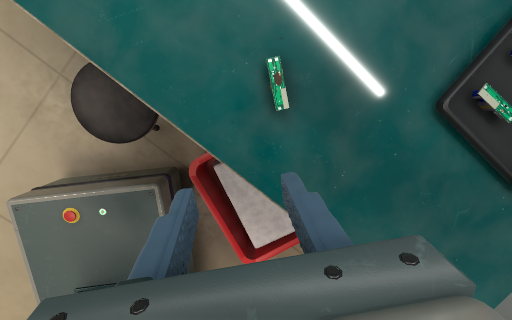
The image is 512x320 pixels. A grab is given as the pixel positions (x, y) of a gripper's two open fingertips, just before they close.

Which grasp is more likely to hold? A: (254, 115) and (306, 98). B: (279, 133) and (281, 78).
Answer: A

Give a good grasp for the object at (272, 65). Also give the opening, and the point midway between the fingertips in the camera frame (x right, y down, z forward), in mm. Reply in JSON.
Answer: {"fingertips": [[257, 89], [295, 81]], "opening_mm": 34, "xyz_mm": [19, -68, 230]}

